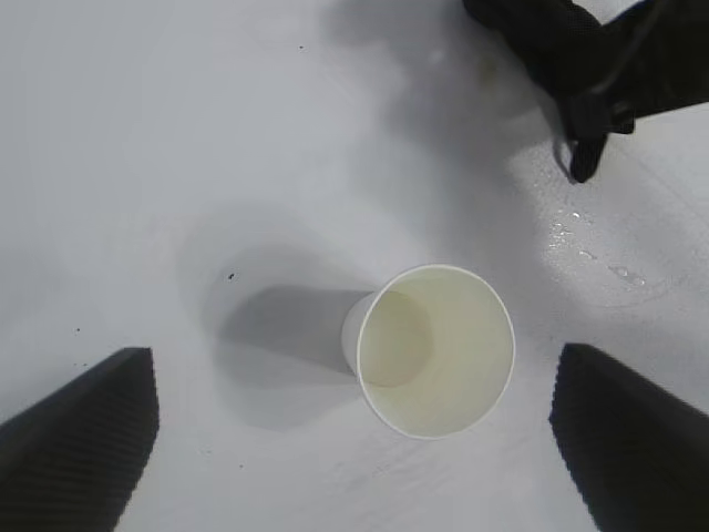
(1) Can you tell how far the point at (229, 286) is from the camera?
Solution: 29.2 cm
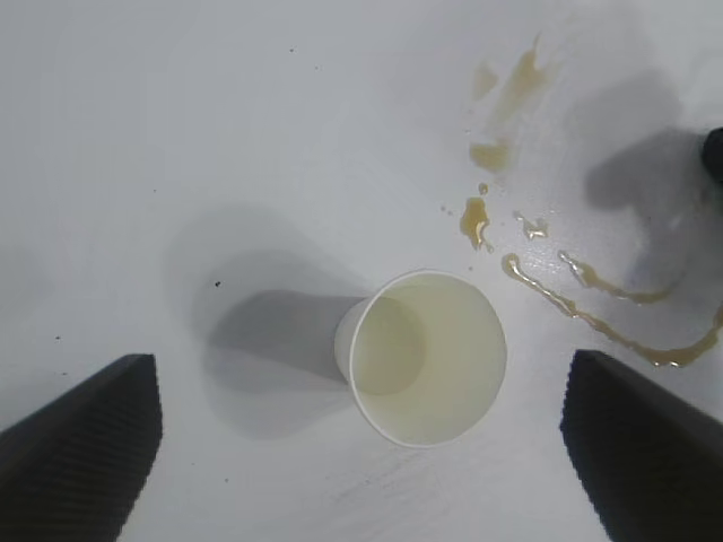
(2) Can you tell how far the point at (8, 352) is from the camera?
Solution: 26.4 cm
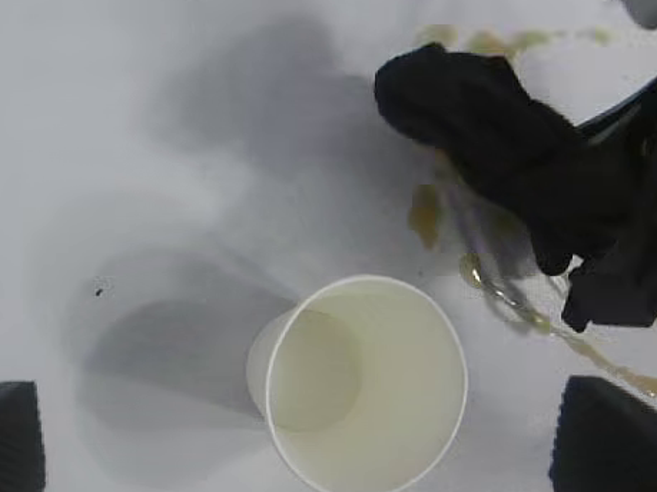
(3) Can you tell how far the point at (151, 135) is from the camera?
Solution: 30.0 cm
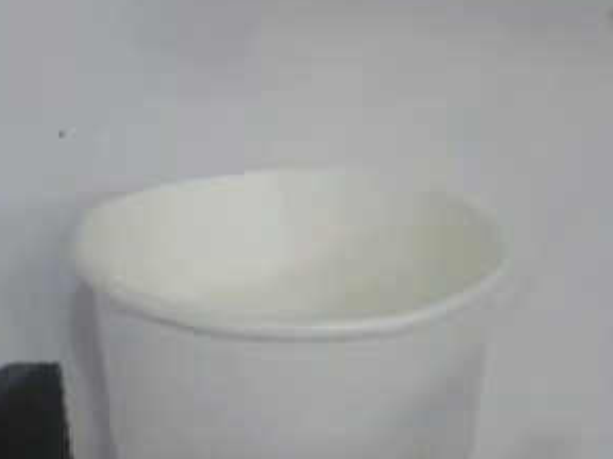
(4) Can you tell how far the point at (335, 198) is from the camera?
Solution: 20.5 cm
